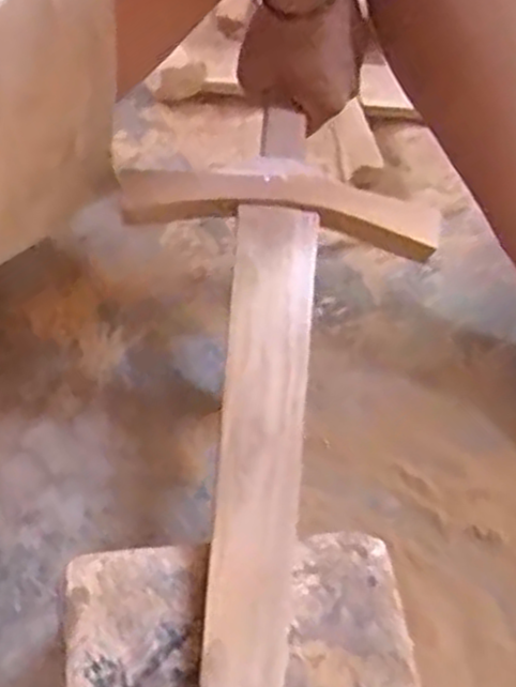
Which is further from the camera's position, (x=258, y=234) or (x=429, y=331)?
(x=429, y=331)

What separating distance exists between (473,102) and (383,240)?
0.401 feet

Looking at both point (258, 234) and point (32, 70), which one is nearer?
point (32, 70)

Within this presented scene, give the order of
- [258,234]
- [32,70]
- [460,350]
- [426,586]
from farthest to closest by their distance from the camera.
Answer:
1. [460,350]
2. [426,586]
3. [258,234]
4. [32,70]

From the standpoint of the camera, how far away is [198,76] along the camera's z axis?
0.905 metres

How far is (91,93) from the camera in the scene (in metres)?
0.531

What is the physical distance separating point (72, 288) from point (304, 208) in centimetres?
30.8

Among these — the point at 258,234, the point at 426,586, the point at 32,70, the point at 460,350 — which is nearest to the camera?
the point at 32,70

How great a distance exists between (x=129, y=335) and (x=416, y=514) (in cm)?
30.6

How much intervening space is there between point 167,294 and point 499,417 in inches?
13.04

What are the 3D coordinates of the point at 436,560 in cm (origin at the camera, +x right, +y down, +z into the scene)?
(15.3, 18.8, 73.3)

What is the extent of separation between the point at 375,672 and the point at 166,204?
34.5 centimetres

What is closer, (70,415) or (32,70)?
(32,70)

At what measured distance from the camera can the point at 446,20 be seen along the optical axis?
61.2 cm

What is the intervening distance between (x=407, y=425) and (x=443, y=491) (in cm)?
6.6

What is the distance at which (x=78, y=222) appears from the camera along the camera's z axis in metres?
0.835

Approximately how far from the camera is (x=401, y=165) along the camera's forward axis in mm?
924

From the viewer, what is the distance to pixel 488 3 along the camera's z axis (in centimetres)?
58.6

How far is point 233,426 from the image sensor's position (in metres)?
0.533

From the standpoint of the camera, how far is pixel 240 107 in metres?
0.899

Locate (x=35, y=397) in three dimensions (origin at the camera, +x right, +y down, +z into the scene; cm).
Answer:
(-20.7, 5.0, 75.3)

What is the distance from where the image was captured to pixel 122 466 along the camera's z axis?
71.1cm

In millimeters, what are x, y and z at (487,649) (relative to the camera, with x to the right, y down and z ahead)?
(191, 257, 714)
